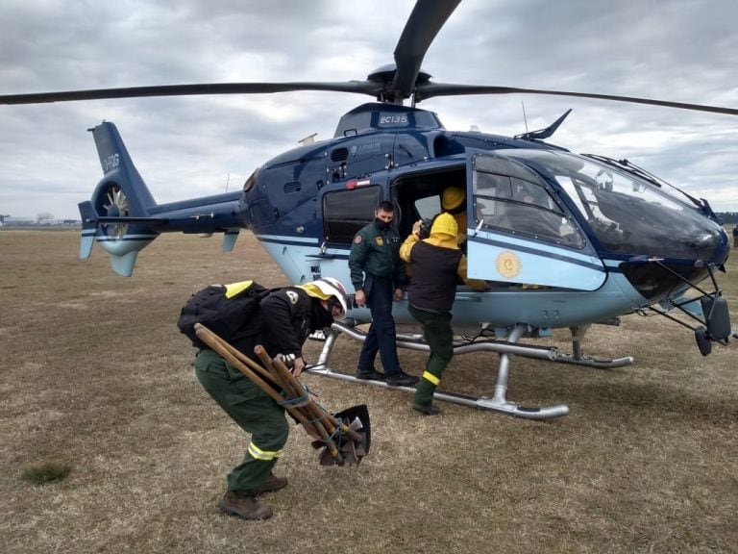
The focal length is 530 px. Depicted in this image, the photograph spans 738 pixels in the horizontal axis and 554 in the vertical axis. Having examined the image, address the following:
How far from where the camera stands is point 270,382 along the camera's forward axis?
3.02 metres

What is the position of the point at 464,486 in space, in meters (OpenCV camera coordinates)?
(0.63, 1.37, 3.46)

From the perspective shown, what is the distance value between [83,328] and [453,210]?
6.38 metres

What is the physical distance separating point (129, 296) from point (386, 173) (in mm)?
8746

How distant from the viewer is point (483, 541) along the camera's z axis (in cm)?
286

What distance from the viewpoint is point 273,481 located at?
3.42 metres

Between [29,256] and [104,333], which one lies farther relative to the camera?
[29,256]

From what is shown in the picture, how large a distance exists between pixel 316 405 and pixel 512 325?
250 centimetres

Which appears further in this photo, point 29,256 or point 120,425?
point 29,256

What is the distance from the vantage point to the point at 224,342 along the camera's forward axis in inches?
110

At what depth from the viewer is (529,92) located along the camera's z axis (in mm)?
6250

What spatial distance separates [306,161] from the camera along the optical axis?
21.0ft

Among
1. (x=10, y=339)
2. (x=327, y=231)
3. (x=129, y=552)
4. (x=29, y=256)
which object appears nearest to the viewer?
(x=129, y=552)

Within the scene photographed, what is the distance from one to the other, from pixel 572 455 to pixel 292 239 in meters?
4.04

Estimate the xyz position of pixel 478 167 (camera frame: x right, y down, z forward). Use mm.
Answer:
(973, -973, 4719)

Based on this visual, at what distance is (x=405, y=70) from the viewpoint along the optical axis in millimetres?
5664

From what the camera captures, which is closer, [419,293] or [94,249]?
[419,293]

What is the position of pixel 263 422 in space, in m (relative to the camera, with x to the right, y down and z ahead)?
(-0.62, 0.85, 3.10)

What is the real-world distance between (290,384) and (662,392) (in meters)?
4.09

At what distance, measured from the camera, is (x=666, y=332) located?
8.09 m

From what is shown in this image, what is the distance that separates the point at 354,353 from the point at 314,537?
4.31m

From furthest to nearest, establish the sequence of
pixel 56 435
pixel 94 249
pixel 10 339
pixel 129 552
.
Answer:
pixel 94 249, pixel 10 339, pixel 56 435, pixel 129 552

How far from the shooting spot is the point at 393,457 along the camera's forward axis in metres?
3.89
